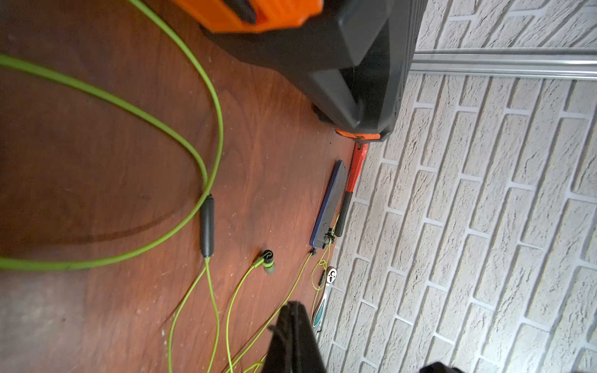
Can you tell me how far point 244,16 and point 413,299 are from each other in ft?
2.149

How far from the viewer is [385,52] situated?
0.143 metres

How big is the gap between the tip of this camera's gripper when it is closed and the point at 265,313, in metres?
0.173

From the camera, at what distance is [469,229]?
0.495 metres

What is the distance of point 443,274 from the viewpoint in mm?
513

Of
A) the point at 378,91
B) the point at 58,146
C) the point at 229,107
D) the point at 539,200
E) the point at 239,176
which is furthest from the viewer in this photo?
the point at 539,200

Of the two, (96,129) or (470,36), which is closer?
(96,129)

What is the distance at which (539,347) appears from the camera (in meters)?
0.439

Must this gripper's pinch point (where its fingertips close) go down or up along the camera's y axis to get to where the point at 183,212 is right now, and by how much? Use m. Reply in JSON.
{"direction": "up", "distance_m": 0.040}

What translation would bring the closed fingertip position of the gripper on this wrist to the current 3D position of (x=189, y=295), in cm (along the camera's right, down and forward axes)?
(-6.5, 1.0, 3.5)

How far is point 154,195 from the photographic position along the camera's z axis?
9.6 cm

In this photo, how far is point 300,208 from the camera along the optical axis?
0.260 m

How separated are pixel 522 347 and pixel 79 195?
751mm

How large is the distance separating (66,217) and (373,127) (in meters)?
0.206

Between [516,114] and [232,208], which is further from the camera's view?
[516,114]

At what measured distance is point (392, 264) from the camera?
1.843 ft

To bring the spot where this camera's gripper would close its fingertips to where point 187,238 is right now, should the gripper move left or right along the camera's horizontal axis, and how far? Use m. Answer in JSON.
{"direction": "left", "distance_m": 0.061}

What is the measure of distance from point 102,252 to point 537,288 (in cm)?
71.6

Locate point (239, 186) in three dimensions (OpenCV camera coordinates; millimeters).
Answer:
(-38, -4, 147)

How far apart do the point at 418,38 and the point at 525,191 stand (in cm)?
39.9

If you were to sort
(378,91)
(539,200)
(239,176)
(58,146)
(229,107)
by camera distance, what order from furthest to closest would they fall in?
1. (539,200)
2. (378,91)
3. (239,176)
4. (229,107)
5. (58,146)

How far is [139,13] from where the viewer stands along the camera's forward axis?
75 millimetres

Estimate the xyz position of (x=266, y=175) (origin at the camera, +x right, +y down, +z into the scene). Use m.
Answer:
(-0.023, -0.013, 0.174)

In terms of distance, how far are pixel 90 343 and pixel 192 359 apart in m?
0.079

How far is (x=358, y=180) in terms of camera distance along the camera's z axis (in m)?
0.607

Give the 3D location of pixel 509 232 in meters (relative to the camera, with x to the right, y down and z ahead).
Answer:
(0.481, 0.085, 0.464)

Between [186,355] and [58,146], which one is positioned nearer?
[58,146]
